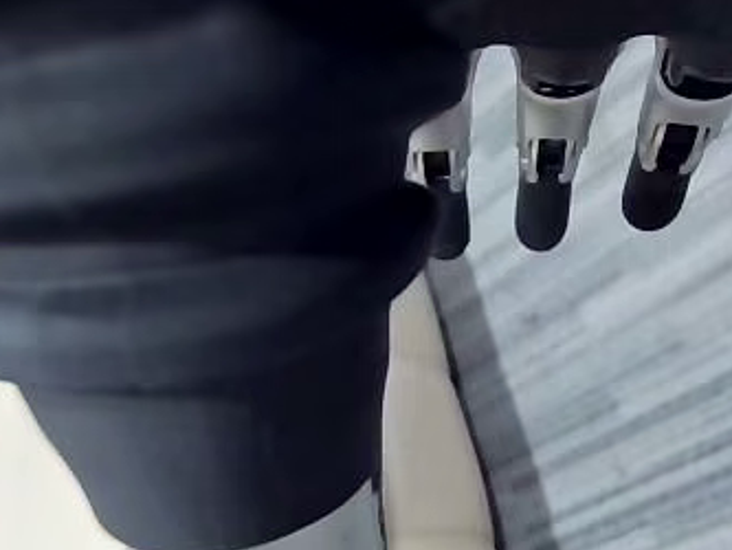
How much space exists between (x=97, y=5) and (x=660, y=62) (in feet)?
0.370

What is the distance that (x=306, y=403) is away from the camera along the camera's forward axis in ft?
0.207

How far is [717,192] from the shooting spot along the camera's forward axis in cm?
64.6

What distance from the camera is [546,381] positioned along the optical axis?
2.323ft

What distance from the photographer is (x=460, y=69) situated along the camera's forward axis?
0.064 m

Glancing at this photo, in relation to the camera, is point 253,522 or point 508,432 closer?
point 253,522

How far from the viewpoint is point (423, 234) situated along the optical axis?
67 mm

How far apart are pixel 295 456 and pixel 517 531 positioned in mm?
676

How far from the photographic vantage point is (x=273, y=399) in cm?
6.2

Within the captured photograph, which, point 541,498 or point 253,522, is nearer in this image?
point 253,522

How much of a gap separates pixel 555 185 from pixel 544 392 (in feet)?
1.877

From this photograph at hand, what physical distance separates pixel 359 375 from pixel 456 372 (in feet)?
2.455

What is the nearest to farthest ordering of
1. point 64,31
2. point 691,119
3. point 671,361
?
point 64,31
point 691,119
point 671,361

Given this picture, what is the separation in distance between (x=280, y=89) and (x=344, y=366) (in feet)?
0.085

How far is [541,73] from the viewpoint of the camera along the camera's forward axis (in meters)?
0.131

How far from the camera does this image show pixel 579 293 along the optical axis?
718mm

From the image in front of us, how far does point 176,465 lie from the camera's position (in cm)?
6.3

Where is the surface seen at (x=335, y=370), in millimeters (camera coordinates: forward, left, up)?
(64, 3, -9)

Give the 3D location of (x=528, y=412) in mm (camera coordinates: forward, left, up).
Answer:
(709, -180, -151)

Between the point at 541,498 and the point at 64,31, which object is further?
the point at 541,498

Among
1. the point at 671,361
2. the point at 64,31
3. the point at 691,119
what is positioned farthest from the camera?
the point at 671,361

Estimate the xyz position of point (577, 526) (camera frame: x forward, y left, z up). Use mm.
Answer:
(625, -213, -254)

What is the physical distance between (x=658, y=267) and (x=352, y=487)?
0.667 m
